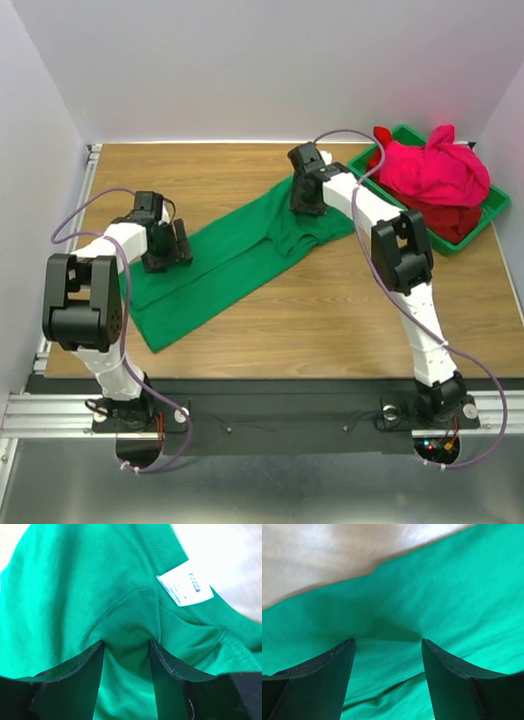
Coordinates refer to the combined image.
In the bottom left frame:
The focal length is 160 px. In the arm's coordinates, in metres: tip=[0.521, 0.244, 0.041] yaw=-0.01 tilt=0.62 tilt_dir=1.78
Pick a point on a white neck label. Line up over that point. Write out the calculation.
White neck label: pixel (185, 582)
Going straight down, the gripper lands at: (126, 643)
Offset right in the image ≈ 0.048 m
Offset up in the image ≈ 0.054 m
Image right, in the arm's axes = (cos(yaw), sin(yaw)) = (cos(-0.01), sin(-0.01)) = (1.000, -0.010)
Image up, in the arm's axes = (-sin(yaw), cos(yaw)) = (0.010, 1.000)
Move = offset right × image right + offset up × image up = 0.048 × (1.000, -0.010) + 0.054 × (0.010, 1.000) = (0.049, 0.054) m
Target = tip + move = (0.521, 0.244) + (0.049, 0.054) = (0.570, 0.298) m
Distance to move = √(0.049² + 0.054²) = 0.073 m
Already lined up (within 0.02 m)? 0.073 ≥ 0.02, so no
